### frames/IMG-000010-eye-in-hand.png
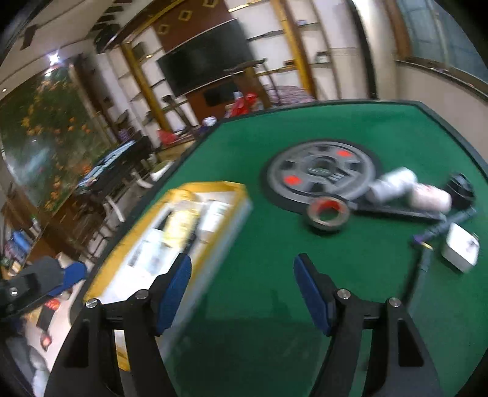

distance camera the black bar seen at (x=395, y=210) 0.18 meters
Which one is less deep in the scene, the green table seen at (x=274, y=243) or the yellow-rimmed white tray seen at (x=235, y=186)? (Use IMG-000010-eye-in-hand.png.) the green table
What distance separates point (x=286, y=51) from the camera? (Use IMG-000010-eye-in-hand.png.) 1.53 meters
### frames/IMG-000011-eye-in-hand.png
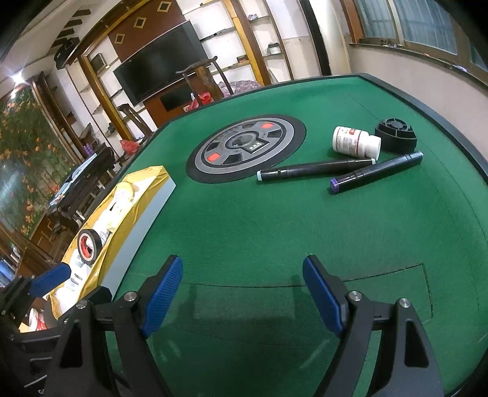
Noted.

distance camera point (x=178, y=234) 0.22 meters
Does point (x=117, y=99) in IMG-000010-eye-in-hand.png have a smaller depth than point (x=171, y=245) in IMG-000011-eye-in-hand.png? no
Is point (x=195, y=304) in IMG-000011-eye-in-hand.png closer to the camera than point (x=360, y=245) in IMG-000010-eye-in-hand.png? yes
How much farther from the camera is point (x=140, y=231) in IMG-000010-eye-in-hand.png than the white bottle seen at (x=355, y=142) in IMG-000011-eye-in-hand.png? 0.13 meters
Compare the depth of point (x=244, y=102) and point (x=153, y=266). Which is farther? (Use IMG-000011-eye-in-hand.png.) point (x=244, y=102)
